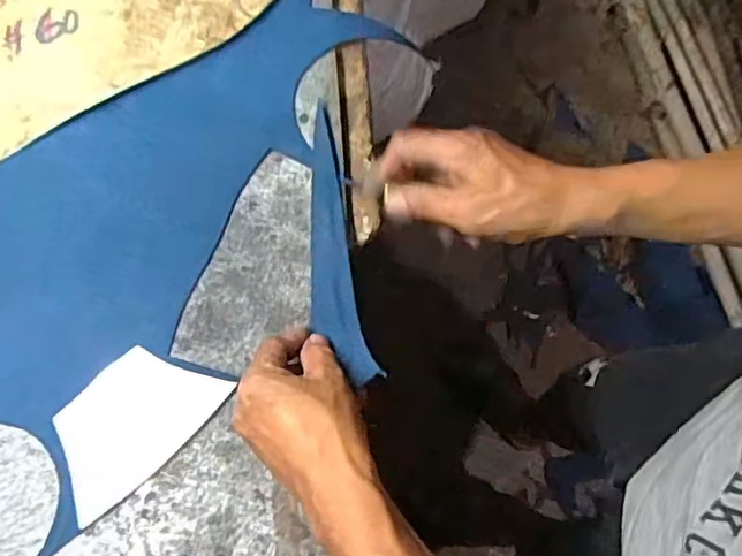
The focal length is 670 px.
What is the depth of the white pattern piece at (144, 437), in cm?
45.5
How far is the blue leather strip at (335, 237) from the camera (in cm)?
47.4
